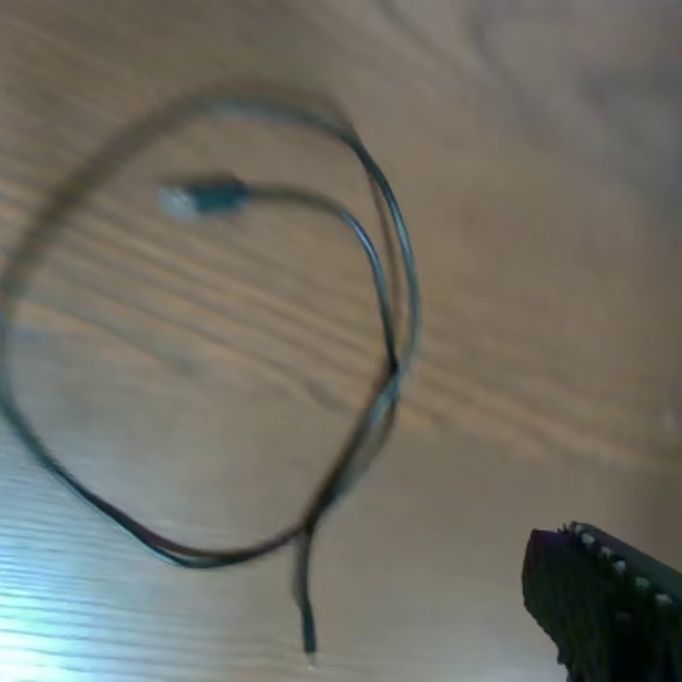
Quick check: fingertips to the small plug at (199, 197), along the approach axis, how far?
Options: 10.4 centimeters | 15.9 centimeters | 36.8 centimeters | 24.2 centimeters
24.2 centimeters
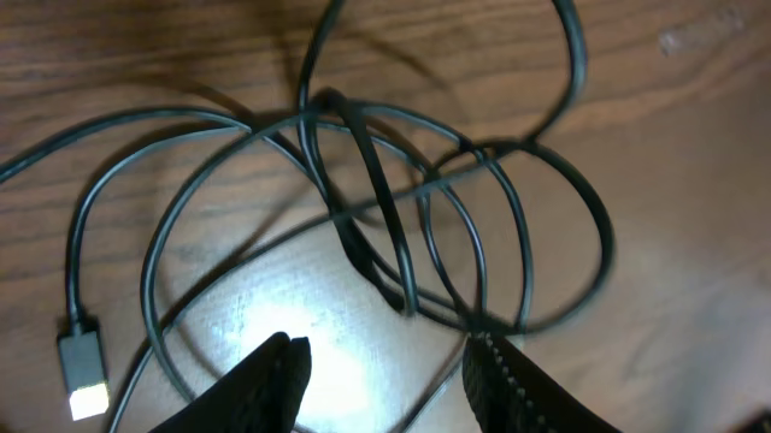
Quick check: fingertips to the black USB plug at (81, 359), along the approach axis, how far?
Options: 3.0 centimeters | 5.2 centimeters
5.2 centimeters
